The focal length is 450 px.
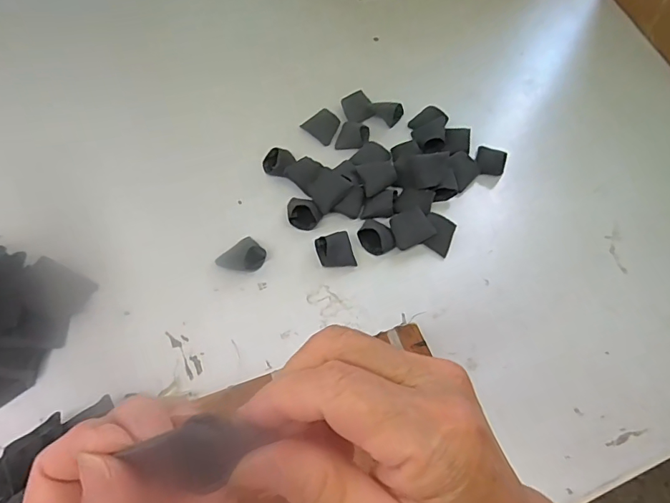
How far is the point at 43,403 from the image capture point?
0.379 metres

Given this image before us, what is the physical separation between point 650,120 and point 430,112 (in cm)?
35.0

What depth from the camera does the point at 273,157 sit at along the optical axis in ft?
1.662

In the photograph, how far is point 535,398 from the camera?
0.404 metres

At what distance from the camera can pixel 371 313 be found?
1.442 feet

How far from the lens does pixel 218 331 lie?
41.6cm

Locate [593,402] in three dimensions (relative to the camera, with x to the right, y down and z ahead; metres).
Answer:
(0.233, 0.136, 0.408)

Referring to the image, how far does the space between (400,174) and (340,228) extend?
0.303 ft

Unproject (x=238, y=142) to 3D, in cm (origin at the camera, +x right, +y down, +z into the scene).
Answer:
(-11.9, -13.3, 55.5)

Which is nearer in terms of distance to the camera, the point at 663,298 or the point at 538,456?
the point at 538,456

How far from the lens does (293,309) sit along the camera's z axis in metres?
0.434

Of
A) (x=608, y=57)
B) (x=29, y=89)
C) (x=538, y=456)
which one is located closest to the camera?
(x=538, y=456)

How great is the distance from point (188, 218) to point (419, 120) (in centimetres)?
29.8

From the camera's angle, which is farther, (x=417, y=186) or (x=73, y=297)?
(x=417, y=186)

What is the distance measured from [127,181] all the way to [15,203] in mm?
114

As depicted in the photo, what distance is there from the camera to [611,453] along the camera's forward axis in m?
0.387

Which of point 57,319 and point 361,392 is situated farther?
point 57,319

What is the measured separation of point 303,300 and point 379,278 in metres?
0.080

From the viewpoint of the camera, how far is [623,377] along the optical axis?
0.421 meters

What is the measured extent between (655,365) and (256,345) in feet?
1.234

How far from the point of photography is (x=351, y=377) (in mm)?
139

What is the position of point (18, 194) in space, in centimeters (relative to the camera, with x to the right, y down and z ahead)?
(-34.7, -6.2, 49.6)

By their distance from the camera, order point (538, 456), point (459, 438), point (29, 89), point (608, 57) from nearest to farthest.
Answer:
1. point (459, 438)
2. point (538, 456)
3. point (29, 89)
4. point (608, 57)
